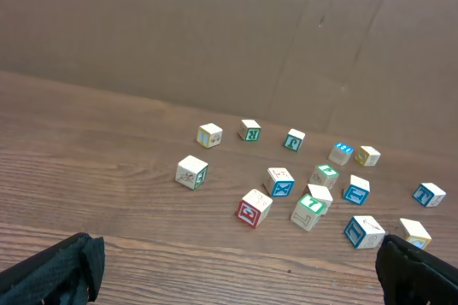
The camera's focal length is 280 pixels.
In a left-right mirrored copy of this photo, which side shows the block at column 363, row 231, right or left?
left
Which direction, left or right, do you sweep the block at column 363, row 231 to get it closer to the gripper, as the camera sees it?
left
